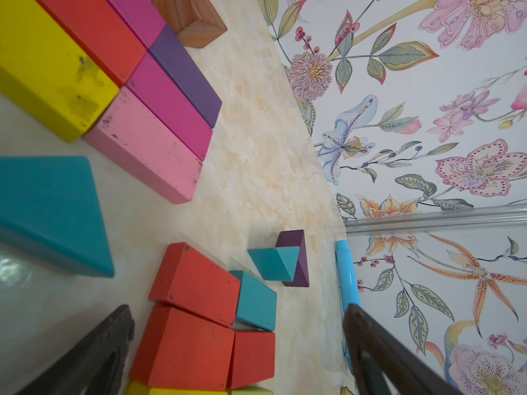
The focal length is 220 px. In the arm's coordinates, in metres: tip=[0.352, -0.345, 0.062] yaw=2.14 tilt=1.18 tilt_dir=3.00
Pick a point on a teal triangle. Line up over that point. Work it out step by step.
Teal triangle: pixel (27, 201)
Spot straight below the gripper: (178, 309)
Offset right in the picture ≈ -0.070 m
Offset up in the picture ≈ 0.035 m
Picture right, in the arm's axes = (cos(yaw), sin(yaw)) = (cos(2.14), sin(2.14)) = (-0.539, 0.842)
Picture up, in the arm's axes = (-sin(yaw), cos(yaw)) = (-0.842, -0.539)
Move = offset right × picture right + offset up × picture up = -0.070 × (-0.539, 0.842) + 0.035 × (-0.842, -0.539) = (0.008, -0.078) m
Goal = tip + move = (0.352, -0.345) + (0.008, -0.078) = (0.360, -0.423) m
Distance to move = √(0.008² + (-0.078)²) = 0.078 m
Lined up before moving (within 0.02 m)? 0.078 ≥ 0.02, so no
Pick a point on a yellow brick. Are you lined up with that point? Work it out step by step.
Yellow brick: pixel (5, 39)
Spot straight below the gripper: (178, 309)
Offset right in the picture ≈ -0.083 m
Offset up in the picture ≈ 0.087 m
Picture right, in the arm's axes = (cos(yaw), sin(yaw)) = (cos(2.14), sin(2.14)) = (-0.539, 0.842)
Picture up, in the arm's axes = (-sin(yaw), cos(yaw)) = (-0.842, -0.539)
Move = offset right × picture right + offset up × picture up = -0.083 × (-0.539, 0.842) + 0.087 × (-0.842, -0.539) = (-0.029, -0.117) m
Goal = tip + move = (0.352, -0.345) + (-0.029, -0.117) = (0.323, -0.462) m
Distance to move = √((-0.029)² + (-0.117)²) = 0.121 m
Lined up (within 0.02 m)? 0.121 ≥ 0.02, so no
